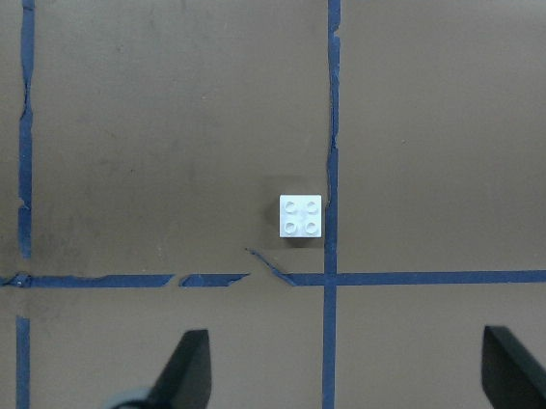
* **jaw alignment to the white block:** 2.1 cm to the left / 1.3 cm up
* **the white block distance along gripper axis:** 18.0 cm
